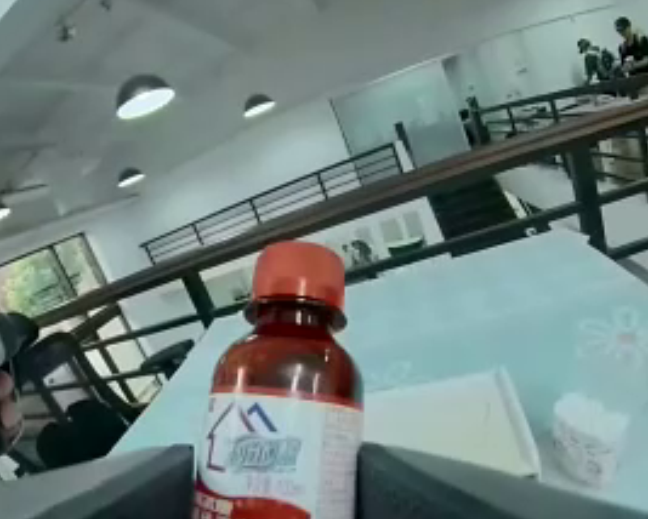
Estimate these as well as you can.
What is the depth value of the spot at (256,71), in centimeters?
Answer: 605.2
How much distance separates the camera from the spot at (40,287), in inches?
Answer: 217.3
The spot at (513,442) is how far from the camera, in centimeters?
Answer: 31.7
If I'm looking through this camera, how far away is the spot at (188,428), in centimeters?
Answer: 63.8
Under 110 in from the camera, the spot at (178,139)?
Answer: Nope
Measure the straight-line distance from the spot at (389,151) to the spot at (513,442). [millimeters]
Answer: 6937
